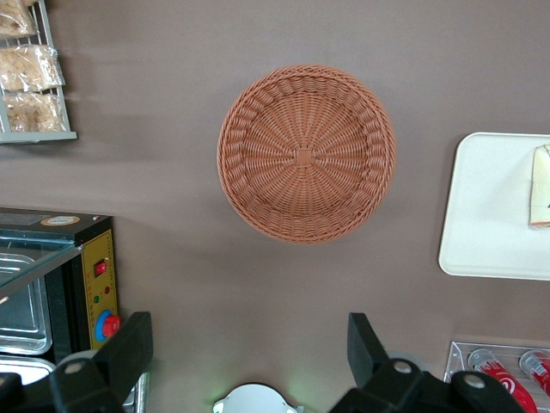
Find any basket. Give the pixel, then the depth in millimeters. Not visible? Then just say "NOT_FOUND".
x=306, y=152, 588 mm

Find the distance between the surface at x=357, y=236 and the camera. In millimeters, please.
634

